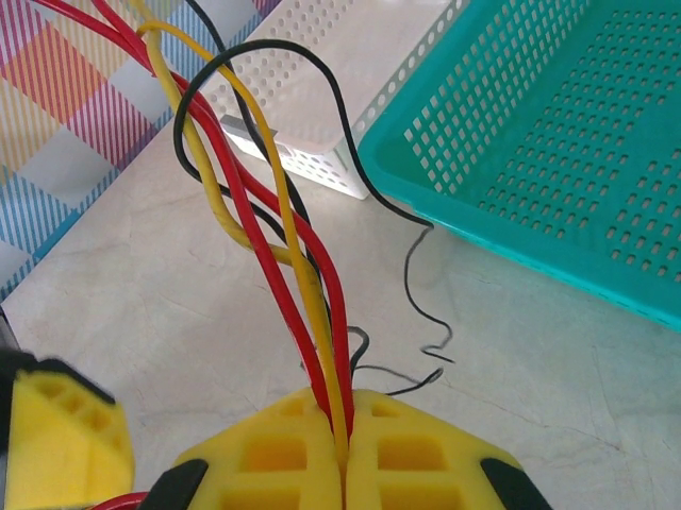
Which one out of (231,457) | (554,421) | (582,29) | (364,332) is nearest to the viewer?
(231,457)

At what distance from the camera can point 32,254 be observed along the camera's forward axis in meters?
0.602

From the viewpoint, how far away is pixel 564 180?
1.038ft

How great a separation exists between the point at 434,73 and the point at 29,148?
0.540 m

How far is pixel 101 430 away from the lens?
0.170 metres

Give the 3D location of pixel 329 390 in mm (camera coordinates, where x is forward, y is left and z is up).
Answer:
(77, 1, -25)

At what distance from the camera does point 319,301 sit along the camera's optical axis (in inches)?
3.29

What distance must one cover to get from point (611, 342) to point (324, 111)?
354 millimetres

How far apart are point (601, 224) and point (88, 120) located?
63.0 cm

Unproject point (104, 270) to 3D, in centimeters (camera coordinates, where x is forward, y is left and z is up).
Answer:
(49.4, 27.4, -1.7)

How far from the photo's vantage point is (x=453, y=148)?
31.8 cm

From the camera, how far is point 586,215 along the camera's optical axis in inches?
11.58

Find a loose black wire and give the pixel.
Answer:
[419, 308]

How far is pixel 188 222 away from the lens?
0.474 metres

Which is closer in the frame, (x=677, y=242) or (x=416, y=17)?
(x=677, y=242)

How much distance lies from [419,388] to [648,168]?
226 mm

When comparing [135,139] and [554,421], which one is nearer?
[554,421]

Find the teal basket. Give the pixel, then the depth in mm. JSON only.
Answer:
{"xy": [553, 159], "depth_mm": 328}

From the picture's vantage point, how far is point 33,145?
1.797ft
